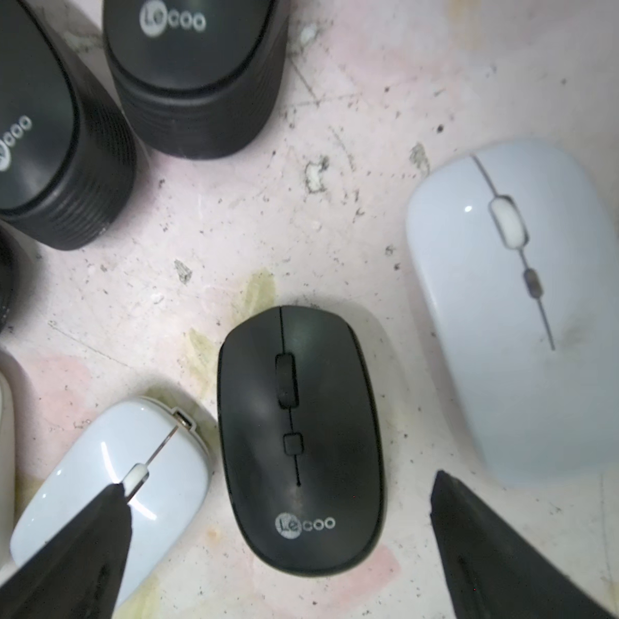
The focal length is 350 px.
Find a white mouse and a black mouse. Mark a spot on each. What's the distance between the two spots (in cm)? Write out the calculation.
White mouse: at (528, 287), depth ~ 10.2 cm
Black mouse: at (302, 448), depth ~ 11.9 cm
Offset across the image ~ 8.3 cm
Depth offset = 11.9 - 10.2 = 1.7 cm
Total distance = sqrt(offset across the image**2 + depth offset**2) = sqrt(8.3**2 + 1.7**2) = 8.5 cm
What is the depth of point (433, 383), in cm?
13.6
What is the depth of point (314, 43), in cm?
12.5
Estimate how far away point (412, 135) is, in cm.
12.5
